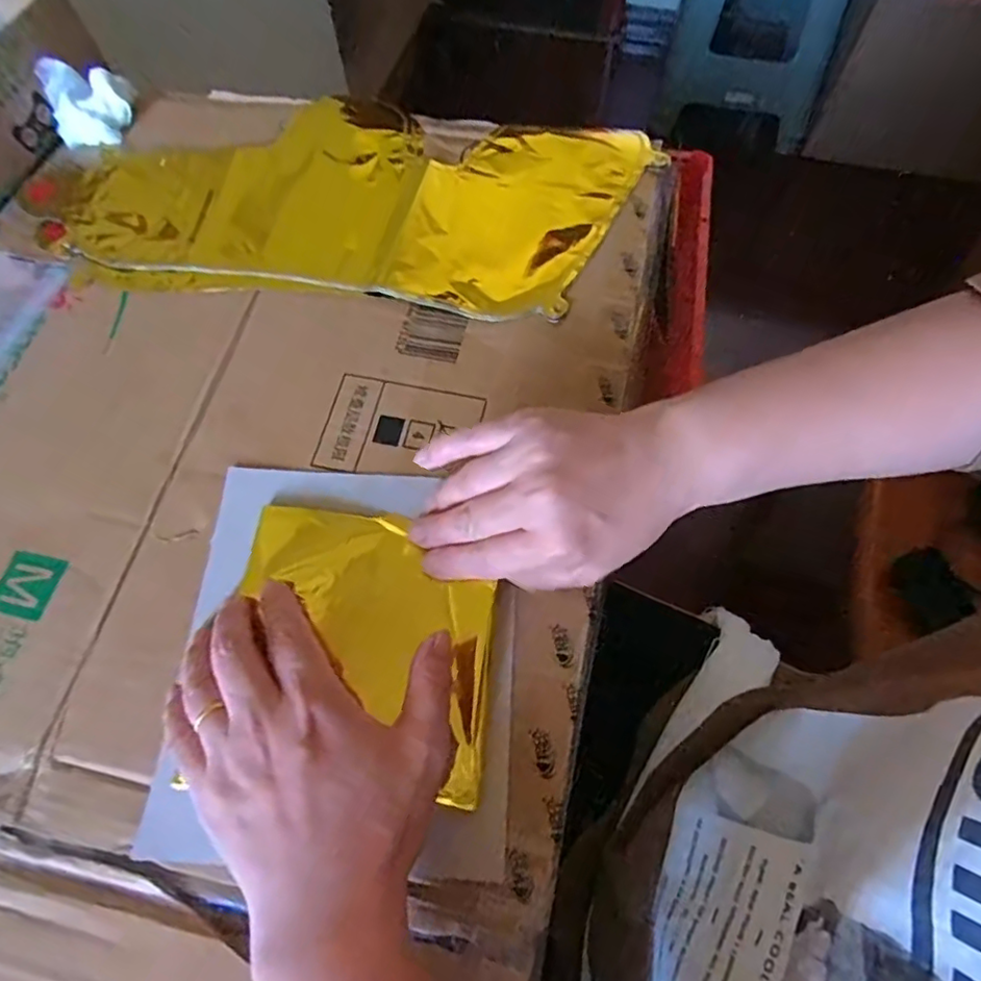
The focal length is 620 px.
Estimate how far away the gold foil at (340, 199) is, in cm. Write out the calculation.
Edge pixels: (34, 183), (607, 230)
True size ~ 40.7 cm
Apparent size = sqrt((607 - 34)**2 + (230 - 183)**2) = 575 px
Depth = focal length * true size / apparent size = 620 * 40.7 / 575 = 43.9 cm
